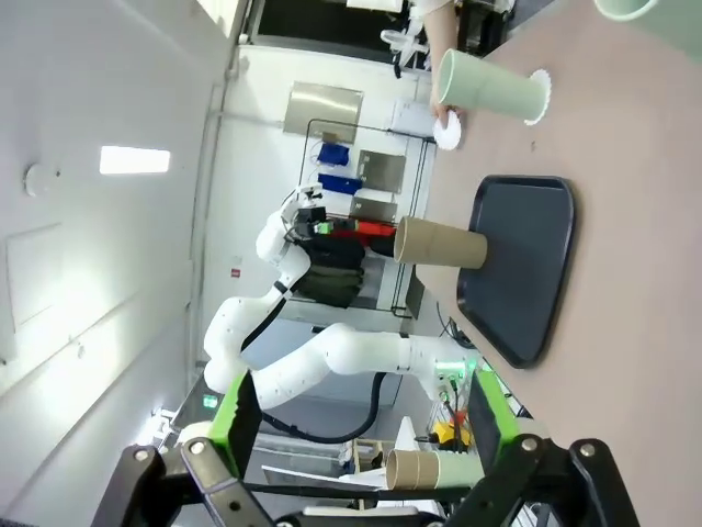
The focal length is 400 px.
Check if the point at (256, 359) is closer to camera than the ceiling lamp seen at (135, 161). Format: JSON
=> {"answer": false}
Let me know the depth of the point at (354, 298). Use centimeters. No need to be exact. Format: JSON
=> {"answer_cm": 456}
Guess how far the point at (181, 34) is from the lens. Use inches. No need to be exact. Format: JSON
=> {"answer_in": 113}
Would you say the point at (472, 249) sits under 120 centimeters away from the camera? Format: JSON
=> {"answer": true}
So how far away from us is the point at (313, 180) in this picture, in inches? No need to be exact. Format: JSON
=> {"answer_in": 170}
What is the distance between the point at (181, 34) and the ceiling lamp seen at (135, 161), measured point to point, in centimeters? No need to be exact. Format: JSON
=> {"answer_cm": 130}
